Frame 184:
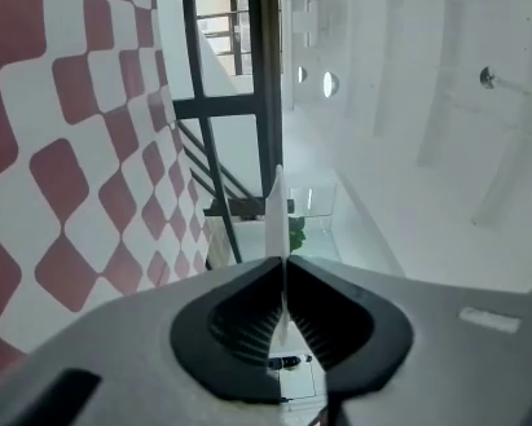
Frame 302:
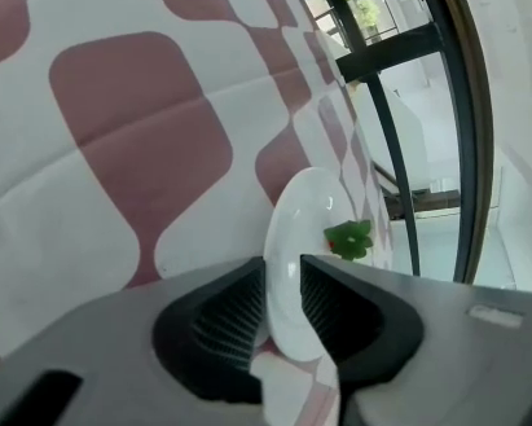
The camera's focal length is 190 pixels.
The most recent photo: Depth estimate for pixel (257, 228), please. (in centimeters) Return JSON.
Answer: {"estimate_cm": 11.6}
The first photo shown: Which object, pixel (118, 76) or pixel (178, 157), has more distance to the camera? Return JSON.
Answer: {"estimate": "pixel (178, 157)"}
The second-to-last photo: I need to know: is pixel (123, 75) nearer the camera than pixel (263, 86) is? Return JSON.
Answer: {"estimate": true}
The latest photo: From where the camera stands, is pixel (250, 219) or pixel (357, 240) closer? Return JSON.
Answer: {"estimate": "pixel (250, 219)"}
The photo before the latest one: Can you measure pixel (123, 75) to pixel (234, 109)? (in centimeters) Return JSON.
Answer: {"estimate_cm": 34.3}
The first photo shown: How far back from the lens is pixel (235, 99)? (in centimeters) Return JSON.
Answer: {"estimate_cm": 51.6}
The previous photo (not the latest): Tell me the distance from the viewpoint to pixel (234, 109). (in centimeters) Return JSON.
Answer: {"estimate_cm": 53.9}
